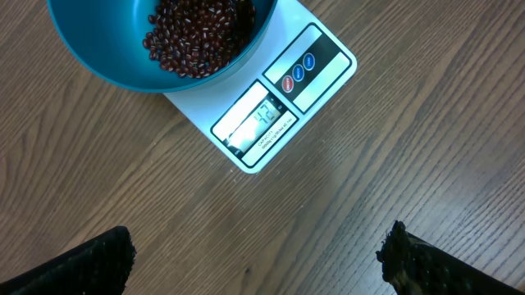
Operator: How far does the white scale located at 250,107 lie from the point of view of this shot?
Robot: about 254 mm
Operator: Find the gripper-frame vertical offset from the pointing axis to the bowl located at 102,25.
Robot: up: 67 mm
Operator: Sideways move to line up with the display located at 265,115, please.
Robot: right: 2 mm
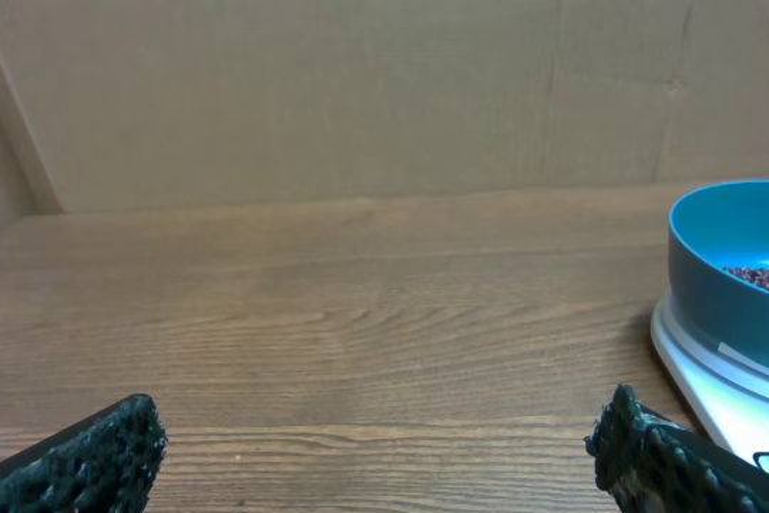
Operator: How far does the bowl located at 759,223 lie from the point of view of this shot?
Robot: about 335 mm
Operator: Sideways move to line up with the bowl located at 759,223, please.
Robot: right: 271 mm
